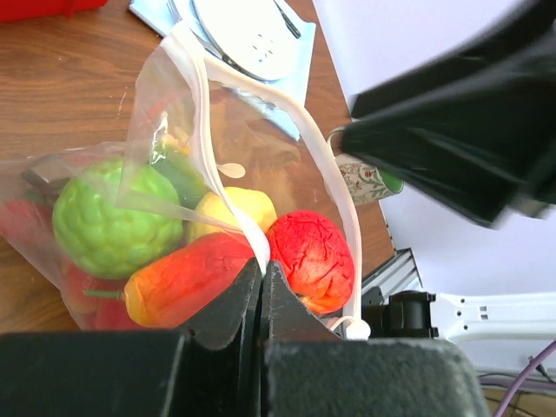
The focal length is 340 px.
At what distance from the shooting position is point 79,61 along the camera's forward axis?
35.4cm

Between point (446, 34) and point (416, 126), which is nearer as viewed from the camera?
point (416, 126)

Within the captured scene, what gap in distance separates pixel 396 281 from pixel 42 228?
2.116ft

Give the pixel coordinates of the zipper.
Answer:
[326, 166]

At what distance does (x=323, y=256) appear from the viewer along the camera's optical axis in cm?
19.6

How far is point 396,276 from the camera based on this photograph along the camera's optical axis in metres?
0.733

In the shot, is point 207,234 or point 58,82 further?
point 58,82

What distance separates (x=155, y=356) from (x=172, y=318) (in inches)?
5.97

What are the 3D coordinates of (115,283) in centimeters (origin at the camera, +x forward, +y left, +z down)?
(21.9, 11.0, 4.7)

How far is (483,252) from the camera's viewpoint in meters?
0.707

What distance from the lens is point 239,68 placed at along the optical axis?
51.6cm

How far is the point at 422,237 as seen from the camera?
2.569 ft

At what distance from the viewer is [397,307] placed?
49.9 centimetres

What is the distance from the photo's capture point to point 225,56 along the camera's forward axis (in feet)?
1.646

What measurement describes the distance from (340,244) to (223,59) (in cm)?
40.1

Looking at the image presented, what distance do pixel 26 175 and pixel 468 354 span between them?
859mm

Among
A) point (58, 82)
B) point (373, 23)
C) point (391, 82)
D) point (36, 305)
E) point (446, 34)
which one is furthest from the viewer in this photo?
point (373, 23)

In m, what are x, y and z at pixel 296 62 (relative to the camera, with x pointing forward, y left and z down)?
(0.642, -0.025, -0.284)
